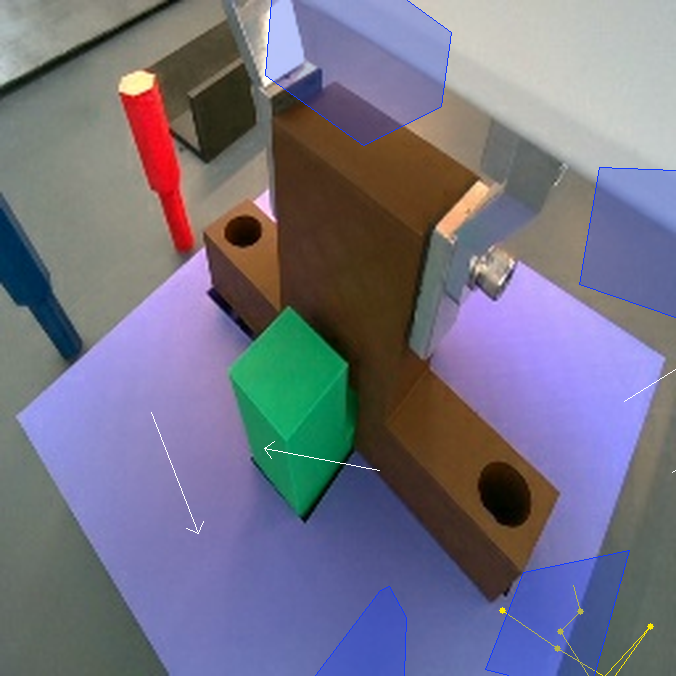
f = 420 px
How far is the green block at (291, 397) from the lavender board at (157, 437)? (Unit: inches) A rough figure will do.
3 in
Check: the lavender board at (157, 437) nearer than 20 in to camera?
yep
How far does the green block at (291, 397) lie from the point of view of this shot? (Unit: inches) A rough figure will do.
5 in
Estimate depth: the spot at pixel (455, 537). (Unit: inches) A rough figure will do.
6 in
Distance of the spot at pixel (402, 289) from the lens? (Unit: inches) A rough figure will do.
5 in
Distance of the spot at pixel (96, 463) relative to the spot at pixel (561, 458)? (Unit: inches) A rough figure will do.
8 in
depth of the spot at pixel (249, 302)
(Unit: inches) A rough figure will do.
8 in
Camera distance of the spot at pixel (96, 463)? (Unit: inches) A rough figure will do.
7 in
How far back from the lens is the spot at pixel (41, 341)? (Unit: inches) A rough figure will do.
11 in
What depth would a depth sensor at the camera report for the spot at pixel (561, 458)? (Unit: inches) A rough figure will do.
7 in
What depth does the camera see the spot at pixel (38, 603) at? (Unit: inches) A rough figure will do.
8 in
